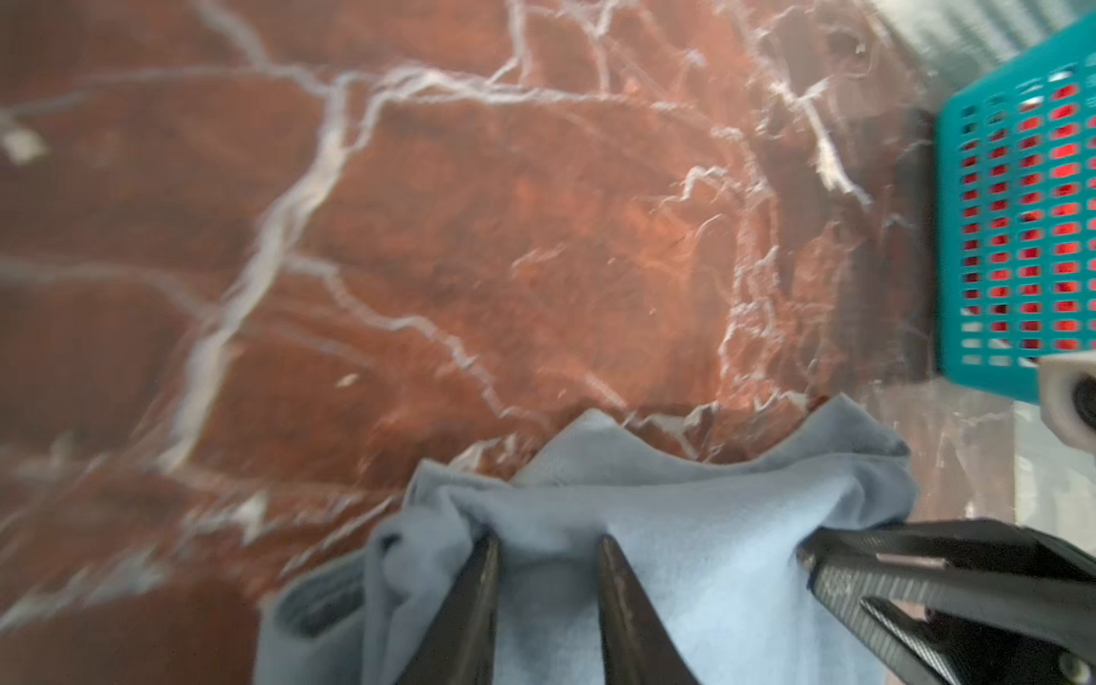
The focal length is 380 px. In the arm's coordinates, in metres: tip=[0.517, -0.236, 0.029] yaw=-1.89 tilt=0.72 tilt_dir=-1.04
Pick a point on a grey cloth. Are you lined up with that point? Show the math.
Grey cloth: at (850, 483)
Going straight down, the gripper lands at: (537, 558)
Gap right in the image ~ 0.146 m
Gap up in the image ~ -0.003 m
Image right, in the arm's axes = (cos(yaw), sin(yaw)) = (cos(-1.89), sin(-1.89)) = (-0.314, -0.949)
Image up, in the arm's axes = (-sin(yaw), cos(yaw)) = (0.949, -0.314)
Move = gap right * image right + gap up * image up = 0.146 * (-0.314, -0.949) + (-0.003) * (0.949, -0.314) = (-0.049, -0.138) m
Target = tip + move = (0.517, -0.236) + (-0.049, -0.138) = (0.468, -0.374) m
Length of the move = sqrt((-0.049)**2 + (-0.138)**2) = 0.146 m
Lined up (within 0.02 m)? 0.146 >= 0.02, so no
